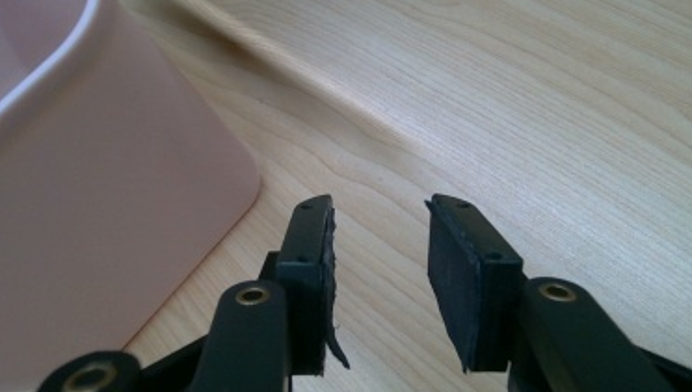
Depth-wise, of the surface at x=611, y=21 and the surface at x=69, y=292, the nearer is the surface at x=69, y=292.
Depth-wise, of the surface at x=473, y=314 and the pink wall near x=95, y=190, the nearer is the surface at x=473, y=314.
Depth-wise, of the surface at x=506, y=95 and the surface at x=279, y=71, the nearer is the surface at x=506, y=95.
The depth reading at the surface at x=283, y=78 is 24.6 centimetres.
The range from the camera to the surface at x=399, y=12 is 24.6 centimetres.
